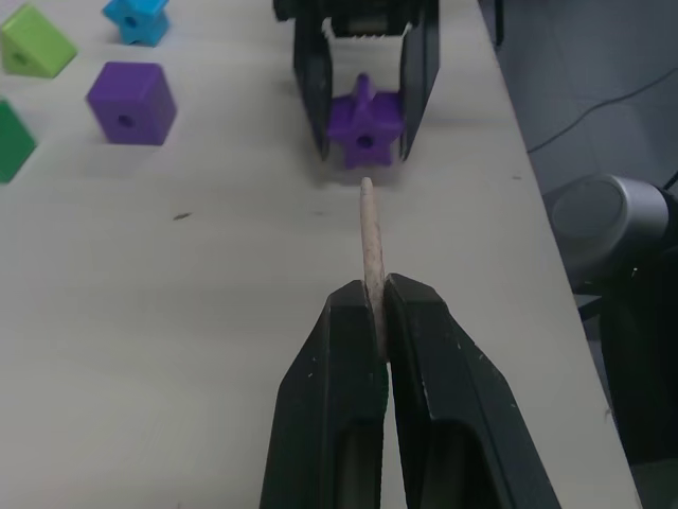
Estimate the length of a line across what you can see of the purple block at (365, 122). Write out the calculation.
True size ≈ 4.0 cm
Endpoints: (365, 73), (365, 165)
Size in the image = 165 − 73 = 92 px
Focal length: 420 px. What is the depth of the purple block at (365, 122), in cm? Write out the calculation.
Depth = focal length × true size / size in the image = 420 × 4.0 / 92 = 18.3 cm
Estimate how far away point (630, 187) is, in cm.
33.8
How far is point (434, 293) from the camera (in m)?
0.083
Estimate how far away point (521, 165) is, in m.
0.210
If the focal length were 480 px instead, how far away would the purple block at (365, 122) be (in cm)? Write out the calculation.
Depth = focal length × true size / size in the image = 480 × 4.0 / 92 = 20.9 cm
